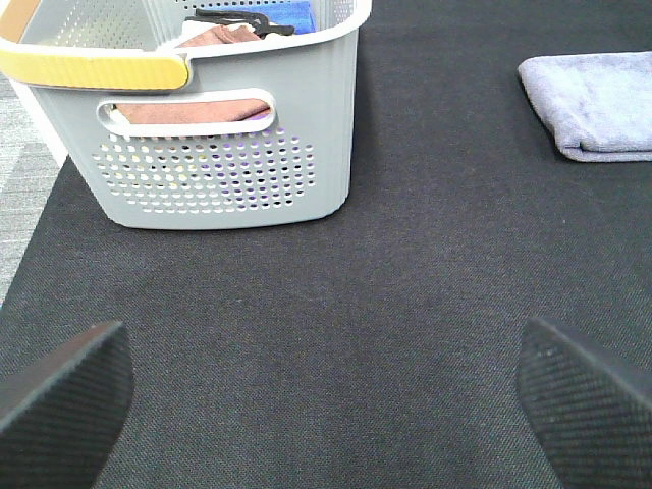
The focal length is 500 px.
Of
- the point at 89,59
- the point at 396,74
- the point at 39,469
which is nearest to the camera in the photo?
the point at 39,469

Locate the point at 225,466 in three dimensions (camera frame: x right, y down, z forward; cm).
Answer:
(-6.3, 15.6, 32.4)

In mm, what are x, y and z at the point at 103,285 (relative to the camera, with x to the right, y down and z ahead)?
(-181, 52, 416)

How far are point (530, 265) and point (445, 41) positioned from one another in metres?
0.338

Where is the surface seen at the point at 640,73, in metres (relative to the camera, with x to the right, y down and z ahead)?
(0.328, -0.154, 0.527)

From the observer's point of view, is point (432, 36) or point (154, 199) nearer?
point (154, 199)

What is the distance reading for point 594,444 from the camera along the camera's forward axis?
90 mm

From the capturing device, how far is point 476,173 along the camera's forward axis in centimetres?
47.9

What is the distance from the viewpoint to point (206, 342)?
0.380 metres

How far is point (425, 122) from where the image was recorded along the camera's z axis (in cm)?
52.8

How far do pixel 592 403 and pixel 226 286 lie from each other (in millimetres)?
345

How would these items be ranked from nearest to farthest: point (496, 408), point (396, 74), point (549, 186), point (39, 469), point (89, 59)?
point (39, 469) → point (89, 59) → point (496, 408) → point (549, 186) → point (396, 74)

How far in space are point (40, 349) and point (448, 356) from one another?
304 mm

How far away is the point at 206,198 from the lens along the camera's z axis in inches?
16.01

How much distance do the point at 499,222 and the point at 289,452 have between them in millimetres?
256

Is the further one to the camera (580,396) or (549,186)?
(549,186)

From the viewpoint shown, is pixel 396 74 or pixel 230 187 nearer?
pixel 230 187

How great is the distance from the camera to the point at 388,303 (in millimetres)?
394

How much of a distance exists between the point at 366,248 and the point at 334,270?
0.035 metres

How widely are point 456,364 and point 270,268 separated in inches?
6.46

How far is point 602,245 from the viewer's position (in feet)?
1.387

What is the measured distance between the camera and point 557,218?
0.442m

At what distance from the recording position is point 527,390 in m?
0.113
